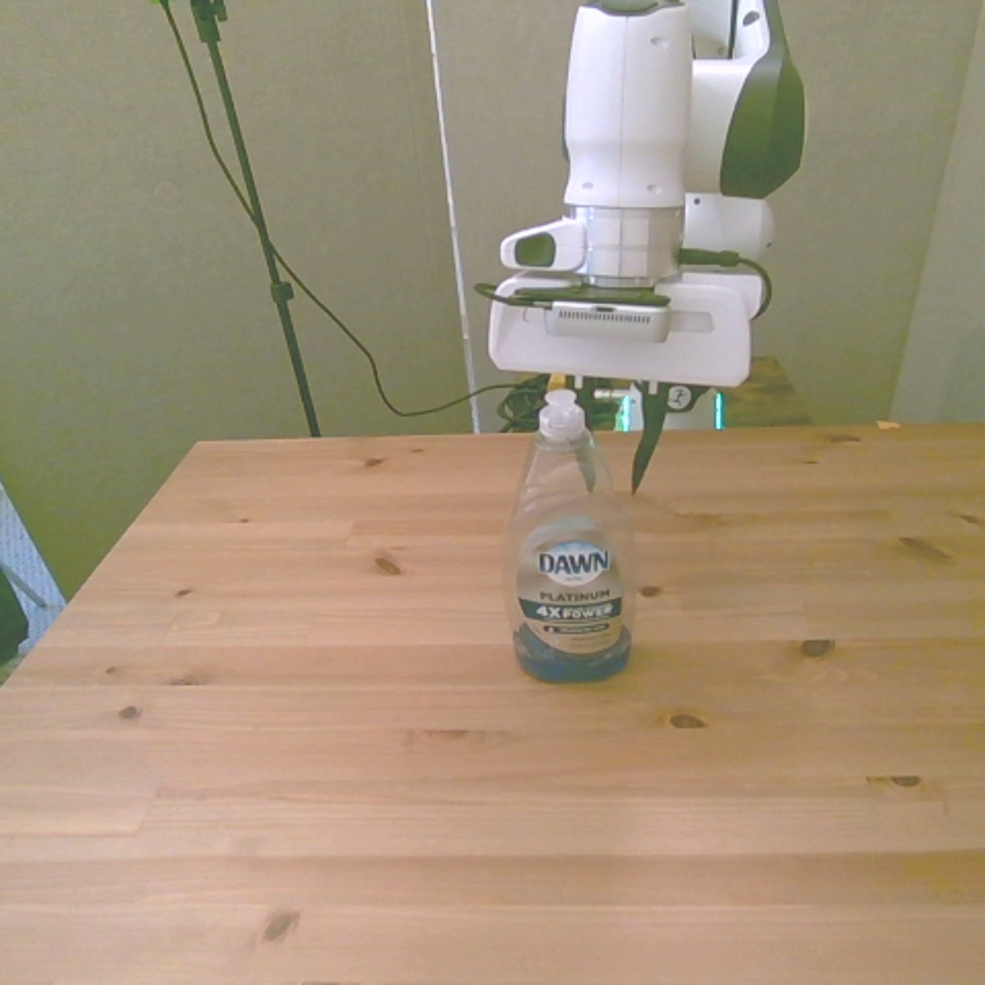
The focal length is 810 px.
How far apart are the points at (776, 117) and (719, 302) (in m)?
0.139
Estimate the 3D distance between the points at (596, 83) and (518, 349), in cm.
19.4
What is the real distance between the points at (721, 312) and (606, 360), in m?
0.092
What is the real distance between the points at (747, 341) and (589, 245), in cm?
13.3
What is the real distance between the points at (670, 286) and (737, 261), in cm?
5.1
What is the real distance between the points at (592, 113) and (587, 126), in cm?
0.8
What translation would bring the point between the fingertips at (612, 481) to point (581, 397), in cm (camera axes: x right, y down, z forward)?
-2.7, -6.6, -3.3
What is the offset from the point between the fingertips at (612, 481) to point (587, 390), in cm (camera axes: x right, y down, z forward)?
-2.2, -7.0, -3.6
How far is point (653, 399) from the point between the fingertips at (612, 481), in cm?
8.3
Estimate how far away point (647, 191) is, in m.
0.542
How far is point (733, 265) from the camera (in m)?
0.579
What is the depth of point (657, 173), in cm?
54.2
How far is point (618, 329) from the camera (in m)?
0.601
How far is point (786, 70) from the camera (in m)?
0.583
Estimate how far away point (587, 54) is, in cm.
52.0
